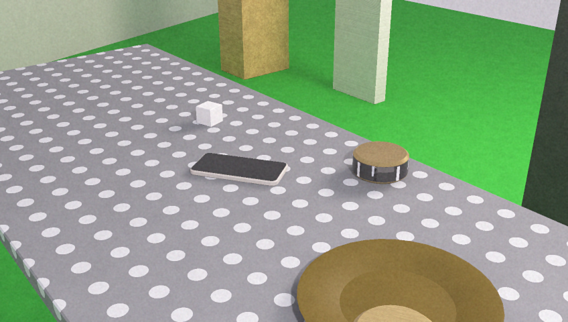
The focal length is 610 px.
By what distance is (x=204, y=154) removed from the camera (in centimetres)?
98.1

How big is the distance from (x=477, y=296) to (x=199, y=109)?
624mm

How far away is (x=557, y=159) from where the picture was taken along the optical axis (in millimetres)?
1956

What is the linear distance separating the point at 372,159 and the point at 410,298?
28.2 centimetres

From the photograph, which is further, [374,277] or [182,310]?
[374,277]

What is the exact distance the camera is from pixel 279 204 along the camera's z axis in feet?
2.794

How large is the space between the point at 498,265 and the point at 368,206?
193 mm

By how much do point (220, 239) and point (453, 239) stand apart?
29.4cm

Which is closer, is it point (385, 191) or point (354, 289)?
point (354, 289)

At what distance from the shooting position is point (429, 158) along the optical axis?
114.26 inches

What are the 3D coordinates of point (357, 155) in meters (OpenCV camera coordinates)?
(0.110, -0.008, 0.914)

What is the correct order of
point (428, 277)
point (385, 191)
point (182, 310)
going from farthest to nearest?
point (385, 191) → point (428, 277) → point (182, 310)

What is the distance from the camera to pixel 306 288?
661 mm

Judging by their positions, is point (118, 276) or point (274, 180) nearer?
point (118, 276)

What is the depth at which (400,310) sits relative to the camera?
0.465 m

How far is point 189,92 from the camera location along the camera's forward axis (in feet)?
4.175

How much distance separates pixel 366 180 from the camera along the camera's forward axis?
0.907 meters

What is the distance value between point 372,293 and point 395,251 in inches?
3.04

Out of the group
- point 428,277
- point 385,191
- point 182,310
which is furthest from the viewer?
point 385,191

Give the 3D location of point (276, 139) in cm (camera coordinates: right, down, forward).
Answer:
(-1.2, -3.6, 105.2)

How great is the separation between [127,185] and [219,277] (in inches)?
10.80

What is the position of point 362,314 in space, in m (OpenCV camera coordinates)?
(0.060, 0.116, 0.461)

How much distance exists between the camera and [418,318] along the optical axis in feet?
1.500
